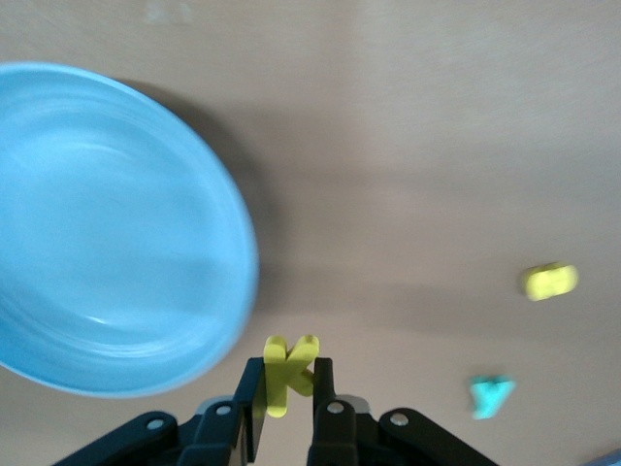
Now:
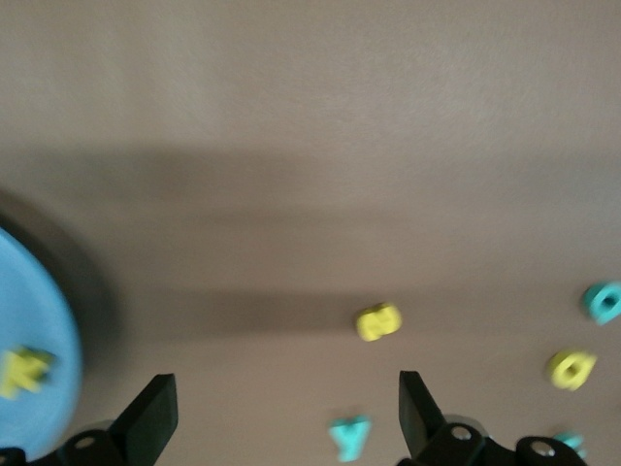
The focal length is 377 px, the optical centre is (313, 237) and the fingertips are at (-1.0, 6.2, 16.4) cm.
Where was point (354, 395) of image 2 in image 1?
[505, 354]
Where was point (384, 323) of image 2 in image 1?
[556, 282]
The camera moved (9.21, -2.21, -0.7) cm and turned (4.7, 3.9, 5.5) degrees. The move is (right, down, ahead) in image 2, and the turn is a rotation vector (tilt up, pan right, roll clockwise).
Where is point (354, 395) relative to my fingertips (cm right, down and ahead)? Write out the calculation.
In image 1: (505, 354)
Lens distortion: small
Corrected for the turn = (505, 354) rotated by (-4.7, -3.9, -5.5) degrees = (490, 366)
Disparity in x = 490 - 354 = 136 px
Pixels from centre = 490 - 313 = 177 px
Depth = (focal length * move right - pixels from centre * move ahead) / disparity = (377 * 9.21 - 177 * (-0.7)) / 136 = (3472.17 - (-123.9)) / 136 = 3596.07 / 136 = 26.4 cm
Right of the camera = (x - centre x) * depth / focal length = (354 - 313) * 26.4 / 377 = 2.9 cm
Down from the camera = (y - centre y) * depth / focal length = (395 - 237) * 26.4 / 377 = 11.1 cm
From the fingertips = (right, down, depth) - fingertips = (2.9, 11.1, 26.4) - (-1.0, 6.2, 16.4) = (3.9, 4.9, 10.0) cm
Between the fingers? no
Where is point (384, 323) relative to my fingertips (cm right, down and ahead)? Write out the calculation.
In image 1: (556, 282)
Lens distortion: small
Corrected for the turn = (556, 282) rotated by (-4.7, -3.9, -5.5) degrees = (528, 289)
Disparity in x = 528 - 384 = 144 px
Pixels from centre = 528 - 313 = 215 px
Depth = (focal length * move right - pixels from centre * move ahead) / disparity = (377 * 9.21 - 215 * (-0.7)) / 144 = (3472.17 - (-150.5)) / 144 = 3622.67 / 144 = 25.2 cm
Right of the camera = (x - centre x) * depth / focal length = (384 - 313) * 25.2 / 377 = 4.7 cm
Down from the camera = (y - centre y) * depth / focal length = (323 - 237) * 25.2 / 377 = 5.7 cm
From the fingertips = (right, down, depth) - fingertips = (4.7, 5.7, 25.2) - (-1.0, 6.2, 16.4) = (5.7, -0.5, 8.8) cm
Between the fingers? no
